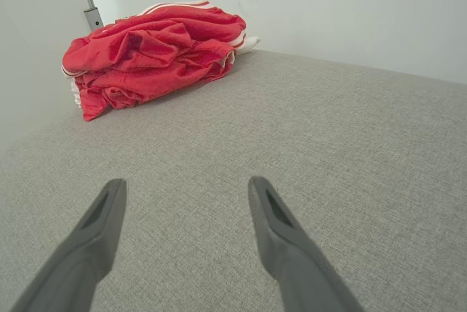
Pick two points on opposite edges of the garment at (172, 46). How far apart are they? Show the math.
Physical size ~ 25.6 cm
Endpoints: (69, 80), (245, 23)
Size in pixels = sqrt((245 - 69)**2 + (80 - 23)**2) = 185 px
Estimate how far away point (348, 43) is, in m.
0.555
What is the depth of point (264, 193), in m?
0.101
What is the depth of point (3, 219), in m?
0.312
